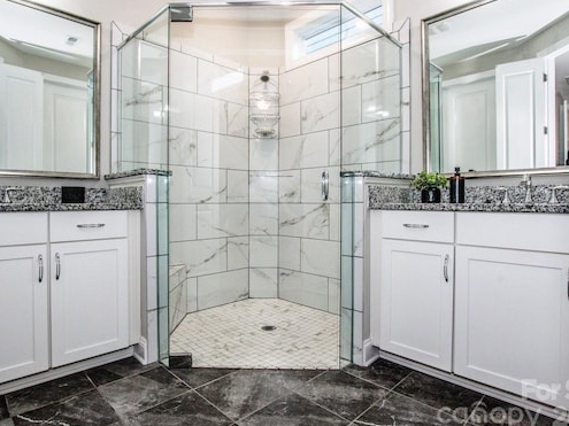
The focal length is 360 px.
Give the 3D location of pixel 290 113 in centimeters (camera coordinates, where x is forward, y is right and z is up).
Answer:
(319, 5, 89)

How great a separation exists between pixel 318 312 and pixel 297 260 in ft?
1.55

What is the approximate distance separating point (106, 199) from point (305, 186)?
5.09ft

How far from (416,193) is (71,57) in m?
2.32

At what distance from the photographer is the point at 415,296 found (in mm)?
1850

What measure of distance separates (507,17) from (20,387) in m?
3.12

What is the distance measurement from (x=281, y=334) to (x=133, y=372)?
0.94m

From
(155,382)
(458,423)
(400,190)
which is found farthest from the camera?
(400,190)

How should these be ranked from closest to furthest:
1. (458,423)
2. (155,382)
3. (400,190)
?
1. (458,423)
2. (155,382)
3. (400,190)

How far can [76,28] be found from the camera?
87.1 inches

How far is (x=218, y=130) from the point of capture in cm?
305

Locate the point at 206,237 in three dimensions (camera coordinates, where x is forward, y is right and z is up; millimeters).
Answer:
(2976, -648, -196)

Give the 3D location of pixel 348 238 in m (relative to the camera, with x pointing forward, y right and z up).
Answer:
(2.00, 0.35, -0.14)

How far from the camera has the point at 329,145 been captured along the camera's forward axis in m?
2.97

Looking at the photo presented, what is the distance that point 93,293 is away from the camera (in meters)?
1.83

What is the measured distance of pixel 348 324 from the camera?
2.00m

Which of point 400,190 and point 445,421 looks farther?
point 400,190

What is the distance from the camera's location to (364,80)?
251 cm

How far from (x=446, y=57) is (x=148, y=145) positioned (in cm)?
196

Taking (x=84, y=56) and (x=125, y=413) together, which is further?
(x=84, y=56)

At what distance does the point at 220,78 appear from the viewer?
303 cm

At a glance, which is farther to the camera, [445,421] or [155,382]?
[155,382]

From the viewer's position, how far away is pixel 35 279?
164 centimetres
